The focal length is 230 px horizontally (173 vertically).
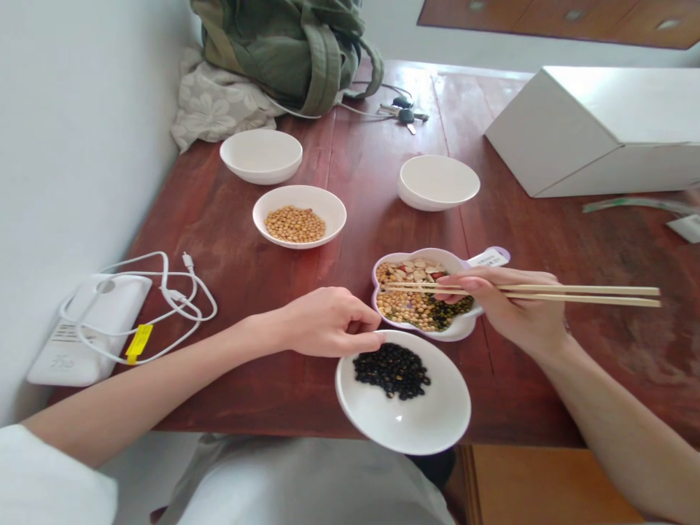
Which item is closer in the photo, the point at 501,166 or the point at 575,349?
the point at 575,349

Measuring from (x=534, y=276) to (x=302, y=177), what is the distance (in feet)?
1.18

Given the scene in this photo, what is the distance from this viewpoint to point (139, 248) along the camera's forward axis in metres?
0.30

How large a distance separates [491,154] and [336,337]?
1.746ft

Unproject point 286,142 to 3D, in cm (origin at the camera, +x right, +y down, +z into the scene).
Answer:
(-9.5, -23.5, 32.8)

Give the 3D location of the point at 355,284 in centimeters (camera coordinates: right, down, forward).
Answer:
(0.5, 4.0, 31.9)

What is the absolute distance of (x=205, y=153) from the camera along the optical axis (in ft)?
1.22

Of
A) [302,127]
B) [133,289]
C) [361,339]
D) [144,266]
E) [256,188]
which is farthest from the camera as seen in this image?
[302,127]

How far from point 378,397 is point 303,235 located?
26.2 centimetres

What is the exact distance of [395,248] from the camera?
1.153ft

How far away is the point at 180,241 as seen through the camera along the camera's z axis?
303 millimetres

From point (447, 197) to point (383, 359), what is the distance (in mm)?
293

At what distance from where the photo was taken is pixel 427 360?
0.864 ft

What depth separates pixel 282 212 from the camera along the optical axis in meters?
0.32

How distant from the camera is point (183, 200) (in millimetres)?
331

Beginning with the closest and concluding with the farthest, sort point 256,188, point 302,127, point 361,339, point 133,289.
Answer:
point 361,339, point 133,289, point 256,188, point 302,127

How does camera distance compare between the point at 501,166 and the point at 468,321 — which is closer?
the point at 468,321

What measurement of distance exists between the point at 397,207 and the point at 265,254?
233mm

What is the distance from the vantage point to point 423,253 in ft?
1.08

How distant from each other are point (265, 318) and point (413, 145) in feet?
1.59

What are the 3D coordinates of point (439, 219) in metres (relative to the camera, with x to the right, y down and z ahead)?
(0.143, -0.092, 0.389)

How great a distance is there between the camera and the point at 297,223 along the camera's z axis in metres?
0.32

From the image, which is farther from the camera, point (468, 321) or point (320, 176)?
point (320, 176)
